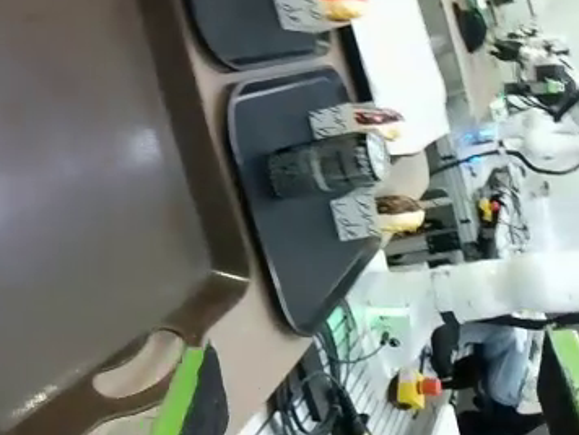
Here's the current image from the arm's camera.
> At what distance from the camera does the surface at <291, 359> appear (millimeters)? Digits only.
568
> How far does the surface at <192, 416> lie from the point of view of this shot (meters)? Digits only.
0.111
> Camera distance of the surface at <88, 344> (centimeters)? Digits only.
34.8
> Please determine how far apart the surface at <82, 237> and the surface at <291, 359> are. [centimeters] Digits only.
27.8
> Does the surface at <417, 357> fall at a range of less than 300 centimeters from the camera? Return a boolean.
true
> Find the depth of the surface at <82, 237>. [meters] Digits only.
0.358
